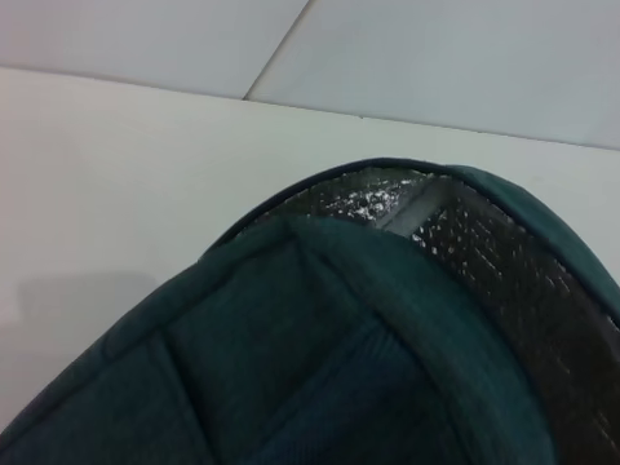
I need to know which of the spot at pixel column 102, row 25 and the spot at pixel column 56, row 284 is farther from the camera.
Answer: the spot at pixel column 102, row 25
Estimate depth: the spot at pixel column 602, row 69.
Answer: approximately 0.618 metres
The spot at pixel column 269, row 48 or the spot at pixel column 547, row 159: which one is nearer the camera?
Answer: the spot at pixel column 269, row 48
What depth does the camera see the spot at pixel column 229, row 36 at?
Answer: approximately 0.444 metres
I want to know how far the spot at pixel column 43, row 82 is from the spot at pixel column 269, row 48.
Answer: approximately 0.126 metres
